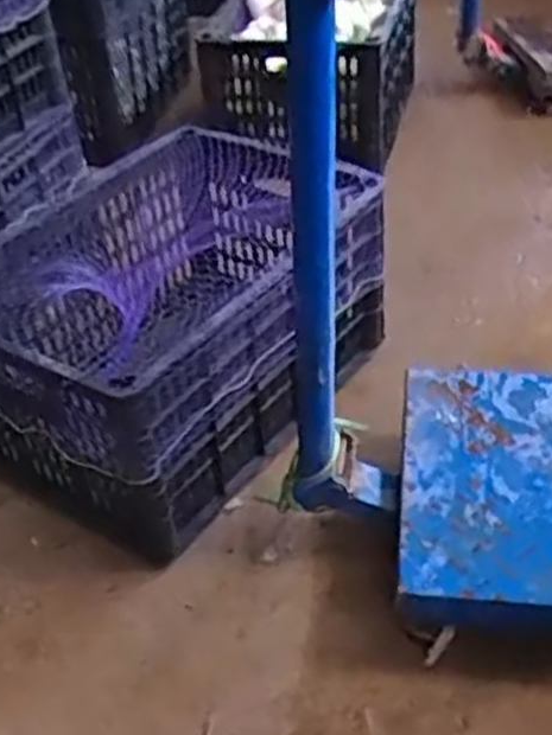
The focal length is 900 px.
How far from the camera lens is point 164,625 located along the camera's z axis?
0.867 metres

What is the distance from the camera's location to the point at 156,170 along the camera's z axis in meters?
1.123

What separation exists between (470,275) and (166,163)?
18.05 inches

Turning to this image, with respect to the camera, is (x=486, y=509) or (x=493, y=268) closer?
(x=486, y=509)

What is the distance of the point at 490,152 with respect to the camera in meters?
1.650

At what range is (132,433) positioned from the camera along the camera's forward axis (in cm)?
80.0

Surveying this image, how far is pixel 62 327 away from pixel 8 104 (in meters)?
0.311

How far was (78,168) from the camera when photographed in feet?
4.349

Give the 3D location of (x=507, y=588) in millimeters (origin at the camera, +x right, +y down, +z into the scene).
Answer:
(198, 190, 762)

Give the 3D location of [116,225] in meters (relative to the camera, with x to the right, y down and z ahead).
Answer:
(-0.191, -0.170, 1.092)

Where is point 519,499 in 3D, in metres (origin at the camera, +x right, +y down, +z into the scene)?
(0.227, 0.124, 0.834)

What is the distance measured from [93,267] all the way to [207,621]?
429 mm

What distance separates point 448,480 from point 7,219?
0.687 m

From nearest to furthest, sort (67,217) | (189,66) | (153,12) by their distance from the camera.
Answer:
(67,217), (153,12), (189,66)

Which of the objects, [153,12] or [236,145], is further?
[153,12]

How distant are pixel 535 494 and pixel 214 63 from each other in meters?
0.917

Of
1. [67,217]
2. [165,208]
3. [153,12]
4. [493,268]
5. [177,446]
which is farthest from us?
[153,12]

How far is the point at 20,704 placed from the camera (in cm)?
80.0

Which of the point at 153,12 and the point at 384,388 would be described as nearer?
the point at 384,388

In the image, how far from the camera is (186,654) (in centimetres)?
83.9

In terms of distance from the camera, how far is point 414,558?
0.787 m

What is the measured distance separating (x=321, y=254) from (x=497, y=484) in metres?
0.295

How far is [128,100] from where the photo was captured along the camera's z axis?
1731 millimetres
